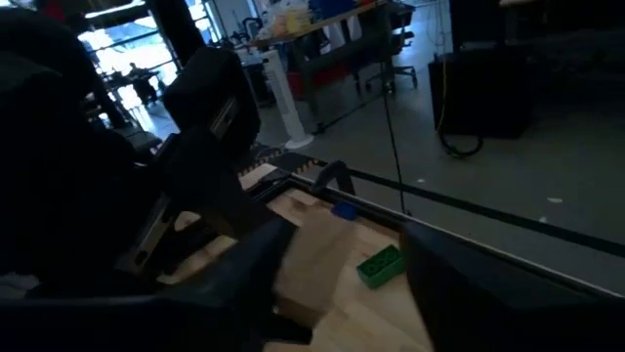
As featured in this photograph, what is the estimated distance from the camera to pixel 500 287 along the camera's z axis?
0.062 m

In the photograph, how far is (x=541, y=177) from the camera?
176.0 cm

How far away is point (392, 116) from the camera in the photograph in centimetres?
308.4

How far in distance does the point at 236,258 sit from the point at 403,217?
46.0cm

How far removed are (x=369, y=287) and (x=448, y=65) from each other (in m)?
2.202

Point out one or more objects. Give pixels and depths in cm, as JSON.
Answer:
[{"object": "green plastic brick", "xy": [379, 264], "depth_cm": 43.1}]

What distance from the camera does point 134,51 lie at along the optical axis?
3506 millimetres

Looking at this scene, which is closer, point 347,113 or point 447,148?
point 447,148

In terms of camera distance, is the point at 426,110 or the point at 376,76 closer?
the point at 426,110

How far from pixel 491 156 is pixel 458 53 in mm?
809

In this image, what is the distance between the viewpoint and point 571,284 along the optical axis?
1.106 feet

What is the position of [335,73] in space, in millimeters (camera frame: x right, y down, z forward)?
(213, -1119, 3420)

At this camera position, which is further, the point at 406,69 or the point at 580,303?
the point at 406,69

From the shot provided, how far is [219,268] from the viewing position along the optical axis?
0.230 feet

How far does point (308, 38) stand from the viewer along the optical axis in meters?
3.291

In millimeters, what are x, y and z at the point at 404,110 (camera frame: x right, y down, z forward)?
(887, -676, 3163)

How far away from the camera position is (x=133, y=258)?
132mm

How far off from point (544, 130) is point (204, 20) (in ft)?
12.023
